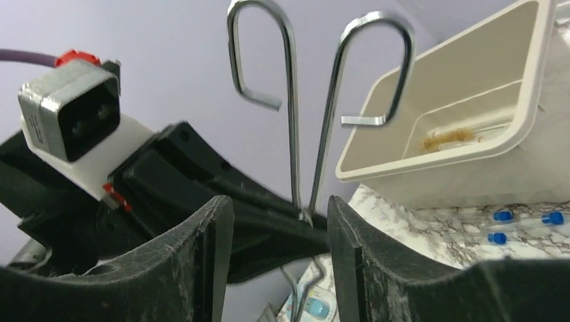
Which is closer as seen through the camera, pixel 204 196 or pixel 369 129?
pixel 204 196

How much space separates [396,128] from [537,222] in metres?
0.274

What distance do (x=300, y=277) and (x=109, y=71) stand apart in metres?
0.647

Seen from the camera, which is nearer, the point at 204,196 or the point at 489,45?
the point at 204,196

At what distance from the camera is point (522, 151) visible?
307 millimetres

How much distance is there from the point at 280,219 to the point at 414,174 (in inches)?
10.73

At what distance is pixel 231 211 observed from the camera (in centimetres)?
14.2

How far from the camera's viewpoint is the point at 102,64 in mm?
191

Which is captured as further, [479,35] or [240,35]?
[240,35]

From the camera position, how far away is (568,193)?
1.149 feet

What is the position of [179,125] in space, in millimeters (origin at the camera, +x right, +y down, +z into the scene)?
(-66, -23, 216)

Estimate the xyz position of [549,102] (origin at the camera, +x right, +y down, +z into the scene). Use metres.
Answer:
(0.259, -0.057, 0.327)

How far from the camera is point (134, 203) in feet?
0.638

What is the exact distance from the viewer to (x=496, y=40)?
429mm

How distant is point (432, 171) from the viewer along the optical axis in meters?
0.393

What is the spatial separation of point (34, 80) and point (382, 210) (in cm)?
56.9

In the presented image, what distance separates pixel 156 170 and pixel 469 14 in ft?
2.421

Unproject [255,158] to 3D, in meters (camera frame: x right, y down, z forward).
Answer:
(-0.061, -0.006, 0.729)

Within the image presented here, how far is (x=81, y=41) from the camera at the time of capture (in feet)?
2.025

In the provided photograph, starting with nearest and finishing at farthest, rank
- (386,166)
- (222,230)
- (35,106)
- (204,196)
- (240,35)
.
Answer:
(222,230)
(35,106)
(204,196)
(386,166)
(240,35)

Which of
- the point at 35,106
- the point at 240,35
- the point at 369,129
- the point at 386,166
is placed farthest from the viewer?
the point at 240,35

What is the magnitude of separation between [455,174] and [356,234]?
1.097 feet

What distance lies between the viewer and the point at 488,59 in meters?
0.457
